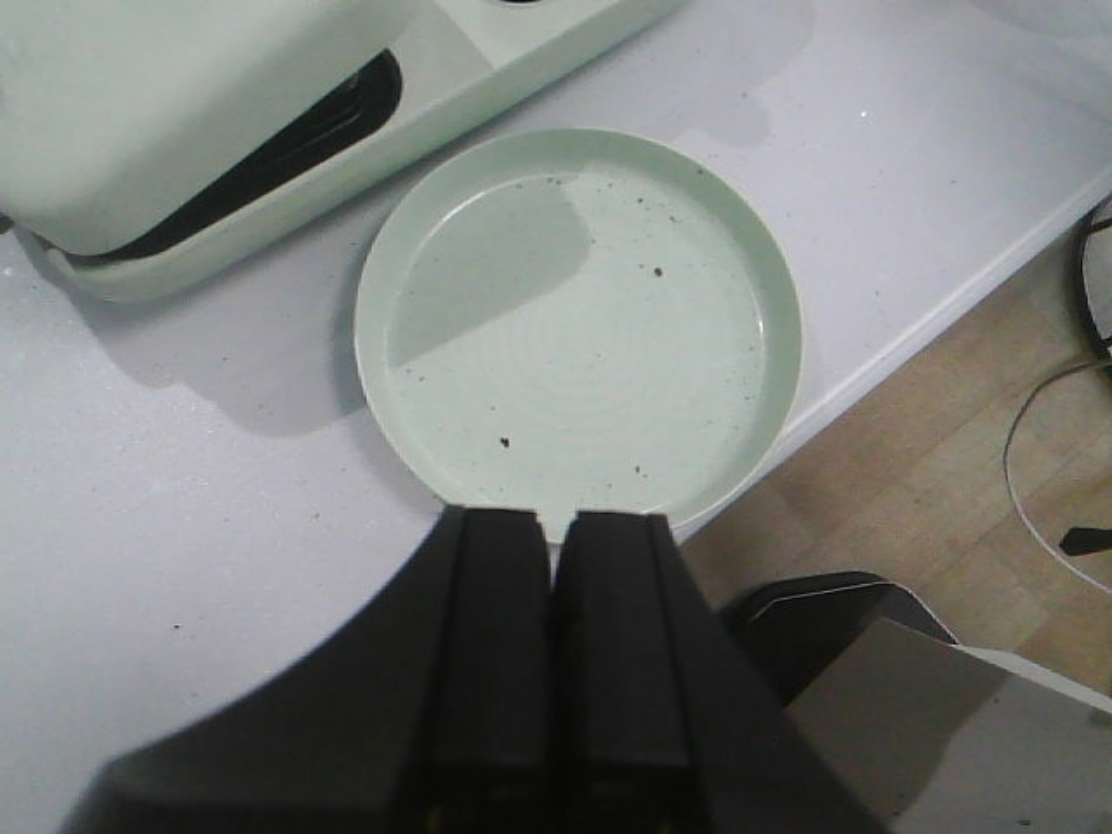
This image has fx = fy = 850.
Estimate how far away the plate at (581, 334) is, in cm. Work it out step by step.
Real size ≈ 18.3 cm
Edge pixels: (358, 360), (796, 305)
Apparent size = √((796 - 358)² + (360 - 305)²) = 441 px
Depth = focal length · real size / apparent size = 850 · 18.3 / 441 = 35.3 cm
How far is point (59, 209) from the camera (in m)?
0.27
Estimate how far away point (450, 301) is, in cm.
36.4
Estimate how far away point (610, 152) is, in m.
0.38
